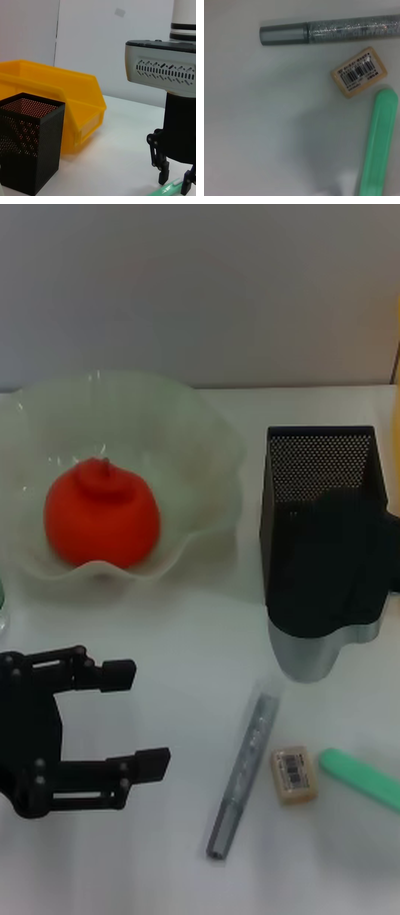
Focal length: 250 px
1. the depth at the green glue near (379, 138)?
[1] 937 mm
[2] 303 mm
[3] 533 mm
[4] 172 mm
[4]
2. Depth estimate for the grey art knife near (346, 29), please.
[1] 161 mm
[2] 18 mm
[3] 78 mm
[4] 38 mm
[1]
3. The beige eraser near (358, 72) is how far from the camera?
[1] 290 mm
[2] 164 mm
[2]
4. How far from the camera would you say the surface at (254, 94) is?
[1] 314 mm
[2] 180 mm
[2]
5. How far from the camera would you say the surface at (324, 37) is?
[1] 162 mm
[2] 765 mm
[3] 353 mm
[1]
